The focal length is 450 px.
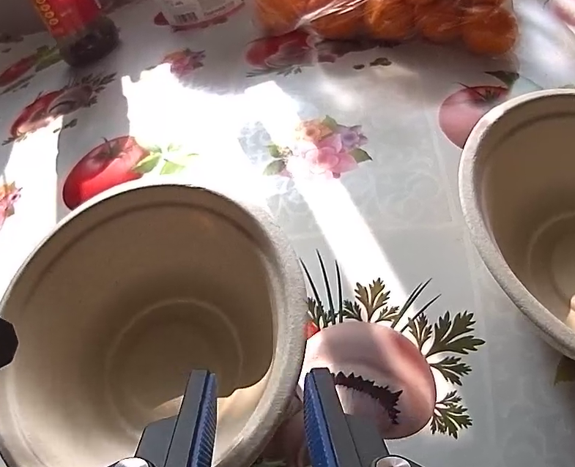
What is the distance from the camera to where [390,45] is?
0.30 meters

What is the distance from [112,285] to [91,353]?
32mm

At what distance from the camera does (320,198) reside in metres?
0.22

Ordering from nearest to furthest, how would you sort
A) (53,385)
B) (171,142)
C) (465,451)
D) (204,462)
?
(204,462) → (465,451) → (53,385) → (171,142)

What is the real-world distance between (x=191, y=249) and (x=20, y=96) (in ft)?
1.26

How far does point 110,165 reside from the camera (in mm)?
285

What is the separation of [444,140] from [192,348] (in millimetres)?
166

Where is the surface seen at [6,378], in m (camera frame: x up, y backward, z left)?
(-0.056, -0.146, 0.110)

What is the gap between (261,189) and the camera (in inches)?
9.34

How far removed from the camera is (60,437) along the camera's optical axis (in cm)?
14.5

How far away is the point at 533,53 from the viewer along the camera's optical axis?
259 mm

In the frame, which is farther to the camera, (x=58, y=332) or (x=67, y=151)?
(x=67, y=151)

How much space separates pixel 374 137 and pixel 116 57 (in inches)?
11.52

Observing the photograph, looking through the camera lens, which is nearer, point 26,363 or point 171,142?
point 26,363

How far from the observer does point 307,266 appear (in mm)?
202

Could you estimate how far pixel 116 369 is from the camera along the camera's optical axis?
18.4 cm

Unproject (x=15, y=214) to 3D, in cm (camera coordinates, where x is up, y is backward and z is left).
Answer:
(1.7, -28.5, 19.7)

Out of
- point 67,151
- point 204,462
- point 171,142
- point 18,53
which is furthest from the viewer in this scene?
point 18,53

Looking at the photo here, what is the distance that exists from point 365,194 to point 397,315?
0.07 metres

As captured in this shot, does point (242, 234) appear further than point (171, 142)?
No

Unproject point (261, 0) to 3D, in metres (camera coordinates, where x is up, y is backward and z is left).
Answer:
(0.179, -0.312, 0.017)

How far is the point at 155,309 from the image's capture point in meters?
0.20

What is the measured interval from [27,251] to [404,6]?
29.7 centimetres
